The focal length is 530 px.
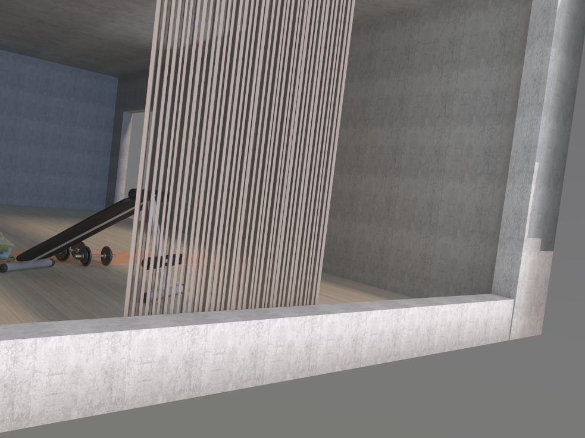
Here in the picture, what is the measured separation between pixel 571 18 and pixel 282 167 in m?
2.81

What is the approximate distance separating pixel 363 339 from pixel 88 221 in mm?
2127

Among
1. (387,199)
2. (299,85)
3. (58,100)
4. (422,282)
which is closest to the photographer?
(299,85)

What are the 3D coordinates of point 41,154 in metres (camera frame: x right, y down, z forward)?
(-4.79, -1.23, 10.07)

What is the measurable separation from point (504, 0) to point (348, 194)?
2333 mm

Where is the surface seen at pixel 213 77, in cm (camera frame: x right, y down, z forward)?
(-35, -62, 233)

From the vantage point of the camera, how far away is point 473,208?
4.56 m

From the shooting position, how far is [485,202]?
4479 mm

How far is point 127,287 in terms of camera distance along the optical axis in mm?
2179

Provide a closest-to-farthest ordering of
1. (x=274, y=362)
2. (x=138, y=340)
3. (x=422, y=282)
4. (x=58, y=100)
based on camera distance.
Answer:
(x=138, y=340) < (x=274, y=362) < (x=422, y=282) < (x=58, y=100)

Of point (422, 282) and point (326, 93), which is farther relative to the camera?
point (422, 282)

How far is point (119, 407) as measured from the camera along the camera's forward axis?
199 centimetres

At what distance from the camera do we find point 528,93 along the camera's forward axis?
12.9 feet

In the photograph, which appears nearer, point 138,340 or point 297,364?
point 138,340

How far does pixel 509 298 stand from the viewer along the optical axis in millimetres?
3935

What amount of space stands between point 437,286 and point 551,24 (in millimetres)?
2307

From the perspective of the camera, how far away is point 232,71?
238 centimetres

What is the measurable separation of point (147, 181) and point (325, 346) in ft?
3.98

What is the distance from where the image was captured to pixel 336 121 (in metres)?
2.86

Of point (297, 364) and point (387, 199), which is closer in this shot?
point (297, 364)

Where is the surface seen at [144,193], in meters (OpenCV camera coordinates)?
(-0.61, -0.11, 2.18)

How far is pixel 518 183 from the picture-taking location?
3941 mm

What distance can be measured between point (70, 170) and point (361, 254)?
23.7 feet
